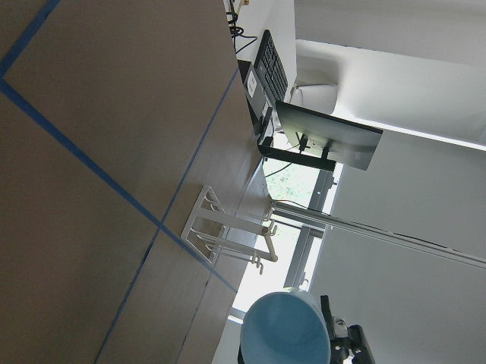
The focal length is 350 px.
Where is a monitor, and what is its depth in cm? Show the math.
Pixel: (342, 140)
Edges: (281, 123), (374, 150)
Size in the image = √((374 − 281)² + (150 − 123)²) = 97 px
Actual size ≈ 31.3 cm
Depth = focal length × actual size ÷ size in the image = 350 × 31.3 ÷ 97 = 112.9 cm
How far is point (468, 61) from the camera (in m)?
2.02
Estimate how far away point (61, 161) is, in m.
0.40
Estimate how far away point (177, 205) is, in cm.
70.0
